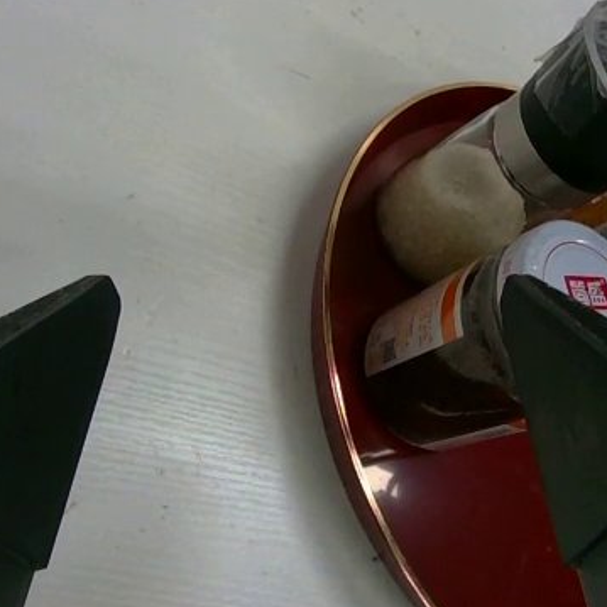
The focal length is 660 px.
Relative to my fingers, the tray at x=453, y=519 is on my right.
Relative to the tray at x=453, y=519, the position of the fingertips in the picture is higher.
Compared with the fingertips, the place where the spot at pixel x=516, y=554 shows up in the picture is lower.
